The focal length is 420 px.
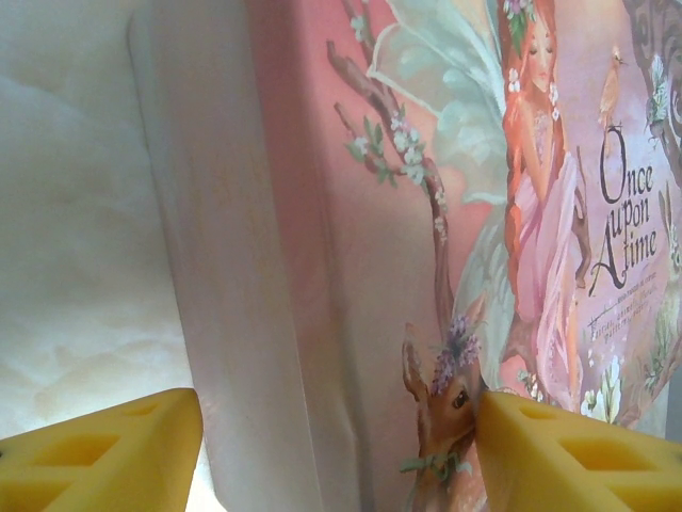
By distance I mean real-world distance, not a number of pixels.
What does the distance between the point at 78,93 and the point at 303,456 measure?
0.11m

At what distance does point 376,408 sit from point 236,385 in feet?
0.15

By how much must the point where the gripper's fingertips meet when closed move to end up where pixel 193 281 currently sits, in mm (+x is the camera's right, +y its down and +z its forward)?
(-40, -28, 24)

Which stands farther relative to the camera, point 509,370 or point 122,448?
point 509,370

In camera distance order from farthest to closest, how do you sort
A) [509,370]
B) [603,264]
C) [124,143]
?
[603,264] → [124,143] → [509,370]

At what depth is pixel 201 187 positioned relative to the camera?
98 mm

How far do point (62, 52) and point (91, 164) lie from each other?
1.19 inches

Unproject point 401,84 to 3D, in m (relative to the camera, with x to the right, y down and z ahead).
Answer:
(0.012, -0.031, 0.073)

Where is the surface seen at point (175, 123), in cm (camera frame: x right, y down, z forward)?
(-4.0, -3.5, 10.6)

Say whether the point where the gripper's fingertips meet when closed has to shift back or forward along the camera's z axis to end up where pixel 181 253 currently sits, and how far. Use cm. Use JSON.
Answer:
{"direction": "forward", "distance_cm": 2.7}

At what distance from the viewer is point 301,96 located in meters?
0.06

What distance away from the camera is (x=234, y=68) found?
0.07 meters

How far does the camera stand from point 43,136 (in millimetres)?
110

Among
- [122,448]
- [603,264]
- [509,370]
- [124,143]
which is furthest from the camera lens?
[603,264]

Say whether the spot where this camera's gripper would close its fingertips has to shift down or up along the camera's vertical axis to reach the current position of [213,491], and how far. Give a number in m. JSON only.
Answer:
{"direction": "down", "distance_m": 0.046}

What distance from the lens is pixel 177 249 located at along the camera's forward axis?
12.3 cm

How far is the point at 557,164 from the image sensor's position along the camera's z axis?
11.6 centimetres

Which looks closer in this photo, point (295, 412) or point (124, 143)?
point (295, 412)

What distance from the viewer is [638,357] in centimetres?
17.6

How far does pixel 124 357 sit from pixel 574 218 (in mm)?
143

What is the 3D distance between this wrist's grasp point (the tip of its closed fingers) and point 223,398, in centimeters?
3.7

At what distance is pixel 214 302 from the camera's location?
4.13 inches

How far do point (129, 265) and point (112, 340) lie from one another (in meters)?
0.02

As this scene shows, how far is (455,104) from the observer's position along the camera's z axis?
0.08 m

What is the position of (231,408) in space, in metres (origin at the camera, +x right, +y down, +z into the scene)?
(-0.027, 0.039, 0.110)

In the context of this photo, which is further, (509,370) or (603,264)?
(603,264)

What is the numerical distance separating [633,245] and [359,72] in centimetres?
15.3
